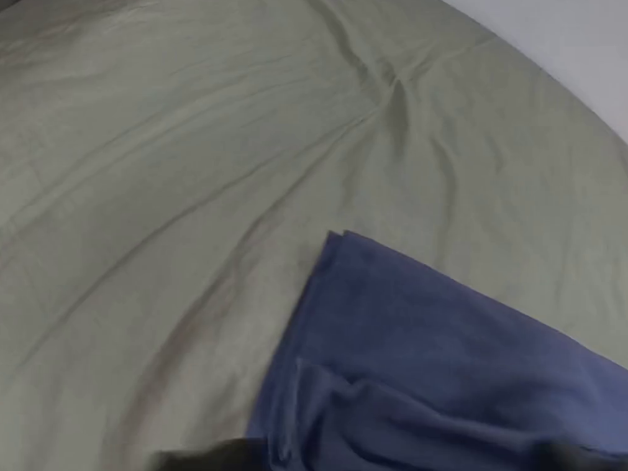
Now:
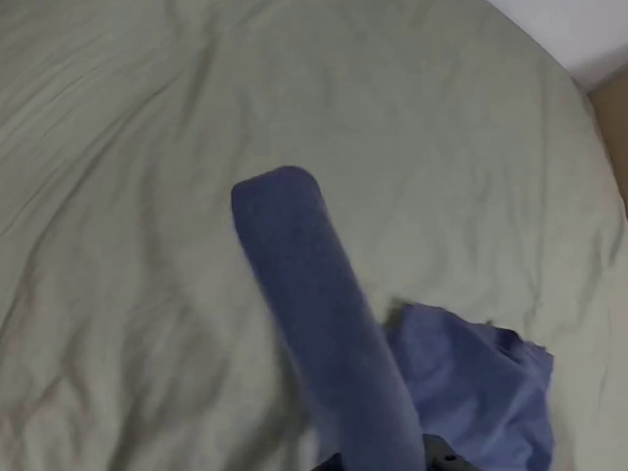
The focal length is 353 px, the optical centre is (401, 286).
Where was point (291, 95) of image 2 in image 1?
[473, 153]
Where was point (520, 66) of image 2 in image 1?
[607, 149]
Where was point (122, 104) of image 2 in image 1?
[328, 123]
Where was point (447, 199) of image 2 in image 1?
[596, 262]
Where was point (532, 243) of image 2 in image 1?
out of view
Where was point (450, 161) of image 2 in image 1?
[590, 229]
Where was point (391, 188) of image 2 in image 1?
[561, 247]
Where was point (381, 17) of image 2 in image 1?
[508, 96]
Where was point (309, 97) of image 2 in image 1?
[486, 158]
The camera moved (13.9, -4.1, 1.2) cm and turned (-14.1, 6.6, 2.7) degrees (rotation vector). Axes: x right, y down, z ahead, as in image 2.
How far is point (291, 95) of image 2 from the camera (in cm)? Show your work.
In image 1: (473, 153)
Lens distortion: too large to triangulate
Depth by eye ≈ 30.9 cm
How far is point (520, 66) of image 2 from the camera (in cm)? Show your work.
In image 1: (607, 149)
Lens distortion: too large to triangulate
Depth by eye ≈ 68.0 cm
